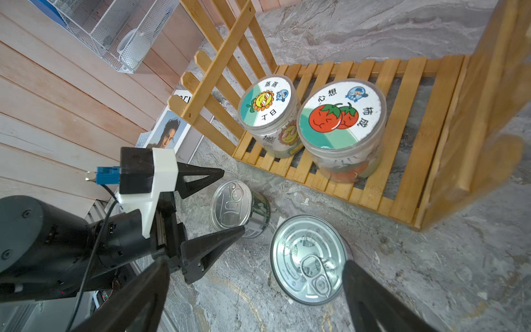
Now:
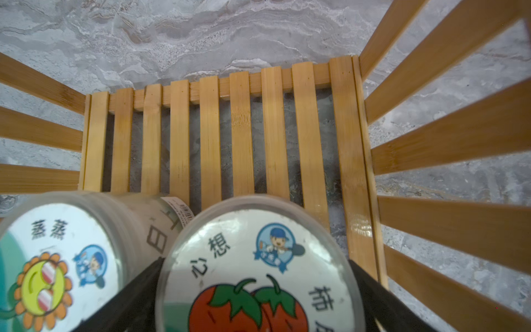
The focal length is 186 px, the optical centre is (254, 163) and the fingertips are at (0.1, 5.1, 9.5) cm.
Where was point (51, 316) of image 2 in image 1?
[263, 107]
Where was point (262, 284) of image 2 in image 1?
[344, 105]
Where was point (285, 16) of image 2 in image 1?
[421, 32]
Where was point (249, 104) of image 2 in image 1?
[368, 77]
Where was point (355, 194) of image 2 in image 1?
[426, 139]
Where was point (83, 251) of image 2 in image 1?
[280, 91]
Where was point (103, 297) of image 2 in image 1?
[282, 104]
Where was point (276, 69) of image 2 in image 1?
[396, 60]
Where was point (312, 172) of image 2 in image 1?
[396, 120]
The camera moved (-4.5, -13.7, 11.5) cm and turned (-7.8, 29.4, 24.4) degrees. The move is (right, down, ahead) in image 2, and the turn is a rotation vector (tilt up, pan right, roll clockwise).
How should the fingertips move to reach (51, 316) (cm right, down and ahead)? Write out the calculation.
In image 1: (263, 107)
Lens distortion: small, but non-square pixels can throw off triangulation
Depth ≈ 8.5 cm
Right of the camera ≈ -9.3 cm
Down from the camera ≈ 6.5 cm
Offset = (right, down, depth) − fingertips = (-9.3, 6.5, 8.5) − (0.1, 5.1, 9.5) = (-9.4, 1.4, -1.0) cm
Between the fingers? no
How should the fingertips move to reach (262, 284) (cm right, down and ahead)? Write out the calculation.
In image 1: (344, 105)
Lens distortion: small
With the camera's turn undone = (344, 105) rotated by (7.8, -29.4, -24.4) degrees = (211, 69)
Disparity in y = 69 − 284 = -215 px
Pixels from centre = 69 − 163 = -94 px
Depth = (focal length × move down − pixels from centre × move ahead) / disparity = (186 × (-13.7) − (-94) × 11.5) / (-215) = (-2548.2 − (-1081)) / (-215) = -1467.2 / (-215) = 6.8 cm
Right of the camera ≈ 0.3 cm
Down from the camera ≈ 4.2 cm
Offset = (right, down, depth) − fingertips = (0.3, 4.2, 6.8) − (0.1, 5.1, 9.5) = (0.2, -0.9, -2.7) cm
Between the fingers? no
